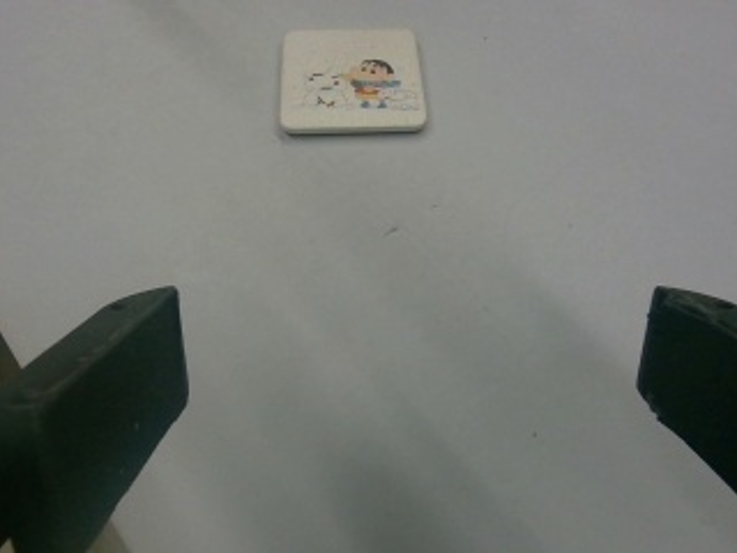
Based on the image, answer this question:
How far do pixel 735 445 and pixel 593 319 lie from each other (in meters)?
0.093

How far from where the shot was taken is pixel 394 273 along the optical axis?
17.1 centimetres

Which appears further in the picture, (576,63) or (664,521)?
(576,63)

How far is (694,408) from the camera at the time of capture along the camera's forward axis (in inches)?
3.25

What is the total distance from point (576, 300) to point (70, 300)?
0.551 ft

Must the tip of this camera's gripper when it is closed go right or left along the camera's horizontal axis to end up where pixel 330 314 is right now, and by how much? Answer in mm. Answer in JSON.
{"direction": "left", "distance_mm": 21}

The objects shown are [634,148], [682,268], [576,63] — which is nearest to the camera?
[682,268]

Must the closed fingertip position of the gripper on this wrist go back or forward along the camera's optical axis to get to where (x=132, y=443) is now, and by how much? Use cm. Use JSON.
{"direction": "back", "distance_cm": 3.6}

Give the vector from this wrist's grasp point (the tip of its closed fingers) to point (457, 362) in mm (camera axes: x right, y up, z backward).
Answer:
(19, -21, -45)

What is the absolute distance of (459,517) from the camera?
13.8 centimetres

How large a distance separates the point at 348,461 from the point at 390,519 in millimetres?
19

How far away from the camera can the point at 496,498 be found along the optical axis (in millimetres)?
140

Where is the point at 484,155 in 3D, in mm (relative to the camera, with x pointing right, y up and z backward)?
(45, 47, -195)

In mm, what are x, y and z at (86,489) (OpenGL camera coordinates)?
(-37, -28, -65)

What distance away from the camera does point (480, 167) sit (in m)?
0.192

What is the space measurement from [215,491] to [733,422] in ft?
0.403

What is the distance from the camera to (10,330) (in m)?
0.159

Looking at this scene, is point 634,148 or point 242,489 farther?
point 634,148

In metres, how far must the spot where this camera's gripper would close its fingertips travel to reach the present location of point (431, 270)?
0.061

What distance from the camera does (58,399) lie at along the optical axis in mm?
60

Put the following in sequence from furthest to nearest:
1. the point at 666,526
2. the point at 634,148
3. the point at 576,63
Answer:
the point at 576,63, the point at 634,148, the point at 666,526

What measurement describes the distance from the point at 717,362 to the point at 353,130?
5.89 inches

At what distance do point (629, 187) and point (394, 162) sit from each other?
9.0 cm

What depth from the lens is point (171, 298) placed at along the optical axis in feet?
0.283

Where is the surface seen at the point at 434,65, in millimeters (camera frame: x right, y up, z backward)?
(28, 92, -217)

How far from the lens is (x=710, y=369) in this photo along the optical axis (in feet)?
0.257
